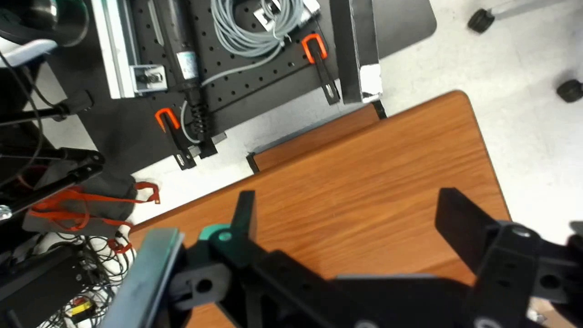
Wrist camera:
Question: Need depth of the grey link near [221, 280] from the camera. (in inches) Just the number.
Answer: 4.5

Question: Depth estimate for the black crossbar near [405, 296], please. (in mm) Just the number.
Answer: 89

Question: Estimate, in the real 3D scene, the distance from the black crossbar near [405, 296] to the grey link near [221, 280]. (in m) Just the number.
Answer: 0.061

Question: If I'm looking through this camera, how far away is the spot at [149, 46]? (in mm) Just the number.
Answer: 555

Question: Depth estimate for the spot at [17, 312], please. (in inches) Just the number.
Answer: 47.1

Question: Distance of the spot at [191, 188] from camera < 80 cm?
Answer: No.

